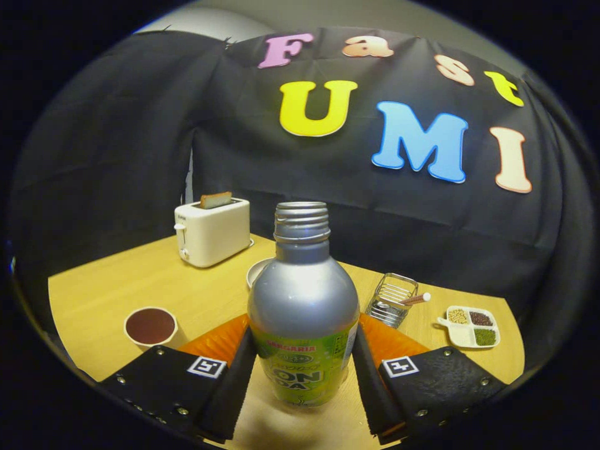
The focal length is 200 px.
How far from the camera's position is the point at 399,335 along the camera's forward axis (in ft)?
0.306

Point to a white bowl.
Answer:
(256, 272)

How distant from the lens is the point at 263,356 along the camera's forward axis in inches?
3.95

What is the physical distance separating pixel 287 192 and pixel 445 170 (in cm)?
56.6

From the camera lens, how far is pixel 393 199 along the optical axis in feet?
1.973

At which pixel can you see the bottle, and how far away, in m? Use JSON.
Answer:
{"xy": [303, 306], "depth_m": 0.087}

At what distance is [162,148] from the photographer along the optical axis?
0.790 meters

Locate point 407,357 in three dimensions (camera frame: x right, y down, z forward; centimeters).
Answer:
(4.9, 7.0, 6.5)

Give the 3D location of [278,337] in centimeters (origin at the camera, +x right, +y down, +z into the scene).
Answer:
(-1.1, 6.3, 8.7)

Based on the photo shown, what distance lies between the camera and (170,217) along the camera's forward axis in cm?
94.7

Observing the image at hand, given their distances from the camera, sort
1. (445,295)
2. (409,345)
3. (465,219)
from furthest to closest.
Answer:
1. (465,219)
2. (445,295)
3. (409,345)

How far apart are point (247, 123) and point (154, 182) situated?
0.558 metres

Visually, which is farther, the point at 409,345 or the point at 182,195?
the point at 182,195

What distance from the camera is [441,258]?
1.831ft

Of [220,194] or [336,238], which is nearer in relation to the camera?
[220,194]

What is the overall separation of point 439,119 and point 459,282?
648mm

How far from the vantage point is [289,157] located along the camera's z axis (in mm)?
727

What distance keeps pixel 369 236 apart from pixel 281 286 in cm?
61.5

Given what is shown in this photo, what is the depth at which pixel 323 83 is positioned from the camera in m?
0.605
